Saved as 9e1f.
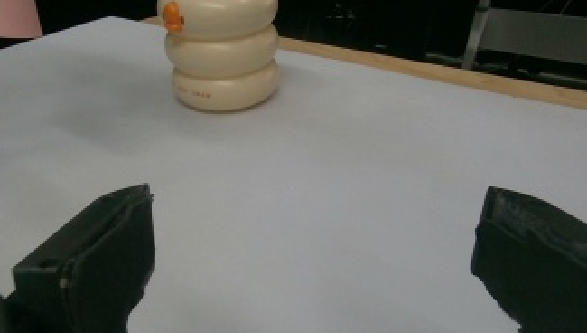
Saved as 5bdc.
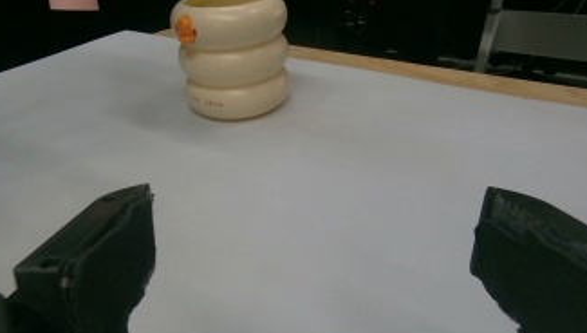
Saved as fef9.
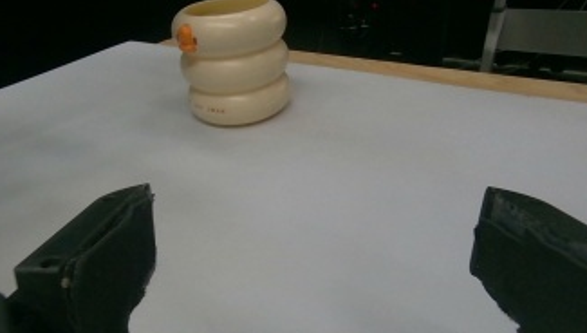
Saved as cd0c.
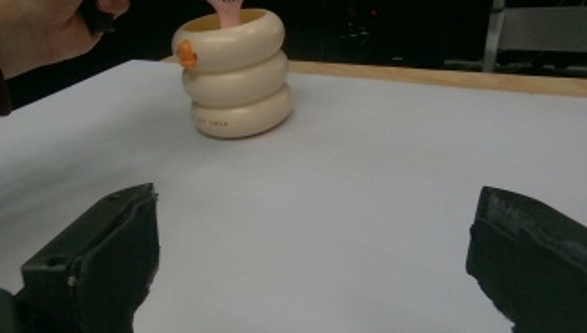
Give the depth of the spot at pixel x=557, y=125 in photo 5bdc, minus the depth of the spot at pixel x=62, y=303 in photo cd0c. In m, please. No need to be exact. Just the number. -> 0.28
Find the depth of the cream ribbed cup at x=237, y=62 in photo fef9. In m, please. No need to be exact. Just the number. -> 0.34
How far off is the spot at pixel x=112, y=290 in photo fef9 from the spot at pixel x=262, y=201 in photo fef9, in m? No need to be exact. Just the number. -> 0.20
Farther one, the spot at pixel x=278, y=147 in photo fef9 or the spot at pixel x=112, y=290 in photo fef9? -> spot at pixel x=278, y=147 in photo fef9
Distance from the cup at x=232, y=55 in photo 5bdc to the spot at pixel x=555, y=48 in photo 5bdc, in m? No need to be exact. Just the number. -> 1.54
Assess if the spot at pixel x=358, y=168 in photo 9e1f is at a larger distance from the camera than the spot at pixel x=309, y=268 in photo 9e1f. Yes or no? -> yes
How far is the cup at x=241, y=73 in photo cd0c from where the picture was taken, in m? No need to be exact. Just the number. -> 0.34
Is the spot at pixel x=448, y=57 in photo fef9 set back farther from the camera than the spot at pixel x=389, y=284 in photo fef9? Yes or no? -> yes
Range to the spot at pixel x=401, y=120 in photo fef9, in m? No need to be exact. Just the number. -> 0.36
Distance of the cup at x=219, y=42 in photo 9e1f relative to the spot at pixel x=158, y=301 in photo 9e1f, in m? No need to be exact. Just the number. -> 0.21
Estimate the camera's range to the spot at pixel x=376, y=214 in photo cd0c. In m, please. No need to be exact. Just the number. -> 0.26
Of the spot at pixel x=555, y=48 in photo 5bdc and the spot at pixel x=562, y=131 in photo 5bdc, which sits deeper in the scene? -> spot at pixel x=555, y=48 in photo 5bdc
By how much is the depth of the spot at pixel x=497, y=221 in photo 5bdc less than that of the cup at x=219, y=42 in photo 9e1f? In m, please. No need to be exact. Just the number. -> 0.24
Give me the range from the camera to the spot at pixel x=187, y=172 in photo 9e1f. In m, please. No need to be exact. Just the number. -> 0.28
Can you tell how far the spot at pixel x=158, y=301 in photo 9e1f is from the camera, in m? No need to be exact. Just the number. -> 0.19
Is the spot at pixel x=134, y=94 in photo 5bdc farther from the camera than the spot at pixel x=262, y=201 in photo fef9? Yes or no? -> yes
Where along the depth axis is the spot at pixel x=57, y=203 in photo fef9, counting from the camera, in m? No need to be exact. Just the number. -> 0.29
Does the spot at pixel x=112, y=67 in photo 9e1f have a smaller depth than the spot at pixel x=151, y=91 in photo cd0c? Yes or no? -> yes
